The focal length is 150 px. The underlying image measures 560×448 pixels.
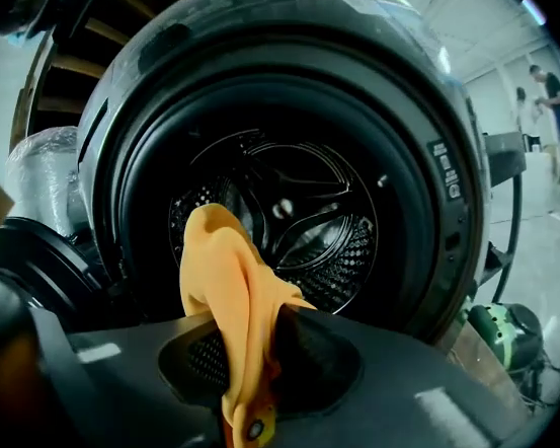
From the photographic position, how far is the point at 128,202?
12.8 cm

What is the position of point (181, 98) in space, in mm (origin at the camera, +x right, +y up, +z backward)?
(-83, 111, -96)

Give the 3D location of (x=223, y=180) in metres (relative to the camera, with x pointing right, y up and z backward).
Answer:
(-0.212, 0.164, -0.543)

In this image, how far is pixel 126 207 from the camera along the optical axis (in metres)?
0.129

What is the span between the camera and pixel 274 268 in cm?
59.0

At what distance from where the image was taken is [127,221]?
135 mm

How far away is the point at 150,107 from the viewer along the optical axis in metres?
0.096

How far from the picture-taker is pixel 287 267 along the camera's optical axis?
0.588m

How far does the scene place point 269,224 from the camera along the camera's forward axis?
569 millimetres

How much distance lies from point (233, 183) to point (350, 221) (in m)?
0.446

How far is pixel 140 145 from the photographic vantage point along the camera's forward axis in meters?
0.110

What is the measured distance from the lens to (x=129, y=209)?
0.132 m

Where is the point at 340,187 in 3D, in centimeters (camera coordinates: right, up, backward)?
(20.7, 12.6, -50.1)
